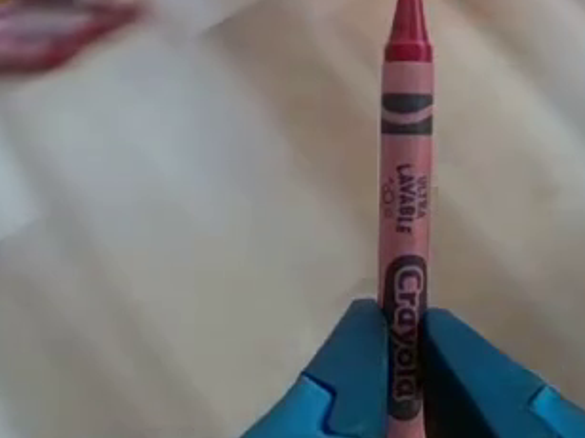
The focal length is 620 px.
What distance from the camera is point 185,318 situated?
21.4 centimetres

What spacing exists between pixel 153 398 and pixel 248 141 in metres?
0.10

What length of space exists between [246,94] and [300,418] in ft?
0.62

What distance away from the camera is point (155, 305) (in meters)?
0.22

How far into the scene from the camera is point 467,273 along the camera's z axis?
215mm

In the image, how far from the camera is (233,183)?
0.23 m

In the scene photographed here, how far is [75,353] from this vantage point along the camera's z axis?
0.695 ft

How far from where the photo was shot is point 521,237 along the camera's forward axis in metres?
0.22

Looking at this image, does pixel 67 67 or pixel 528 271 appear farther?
pixel 67 67

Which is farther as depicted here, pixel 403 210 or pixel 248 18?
pixel 248 18

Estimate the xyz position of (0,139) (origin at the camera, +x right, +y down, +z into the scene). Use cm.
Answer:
(-10.6, -2.9, 23.8)

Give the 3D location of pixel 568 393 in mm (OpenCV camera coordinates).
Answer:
(94, 59, 200)

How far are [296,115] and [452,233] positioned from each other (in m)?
0.07

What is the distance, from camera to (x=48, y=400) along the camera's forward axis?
0.21 m

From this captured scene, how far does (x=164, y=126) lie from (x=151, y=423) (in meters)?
0.11

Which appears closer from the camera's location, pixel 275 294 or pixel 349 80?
pixel 275 294

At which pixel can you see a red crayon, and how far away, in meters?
(403,208), 0.094 meters

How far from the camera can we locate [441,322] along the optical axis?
9.5cm
